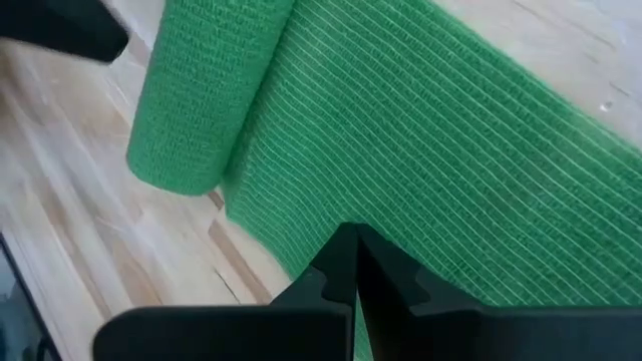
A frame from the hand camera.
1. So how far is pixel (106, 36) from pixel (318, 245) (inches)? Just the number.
3.6
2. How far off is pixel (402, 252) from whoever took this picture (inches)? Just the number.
3.3
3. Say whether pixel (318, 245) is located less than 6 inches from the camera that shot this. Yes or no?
yes
